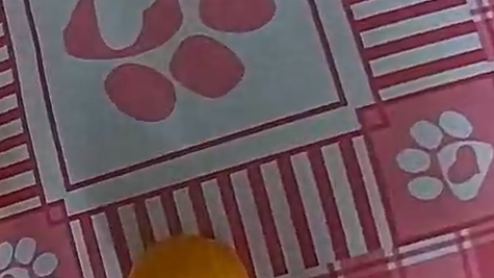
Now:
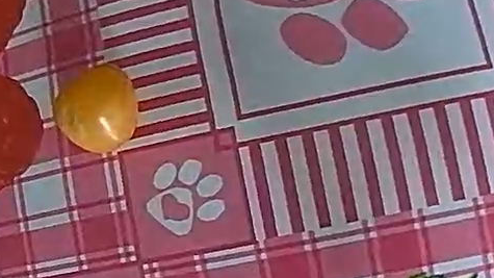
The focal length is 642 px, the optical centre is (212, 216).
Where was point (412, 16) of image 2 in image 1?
[249, 52]
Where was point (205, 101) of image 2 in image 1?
[34, 173]
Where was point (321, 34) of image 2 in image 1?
[149, 86]
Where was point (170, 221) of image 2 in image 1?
out of view
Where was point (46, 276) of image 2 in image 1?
out of view
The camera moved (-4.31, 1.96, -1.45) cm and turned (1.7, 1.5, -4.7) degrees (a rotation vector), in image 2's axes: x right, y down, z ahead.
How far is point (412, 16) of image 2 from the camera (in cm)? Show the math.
Match in image 1: (249, 52)
Lens distortion: too large to triangulate
Depth ≈ 15.0 cm
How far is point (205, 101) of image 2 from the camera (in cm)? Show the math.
Match in image 1: (34, 173)
Lens distortion: too large to triangulate
Depth ≈ 16.0 cm
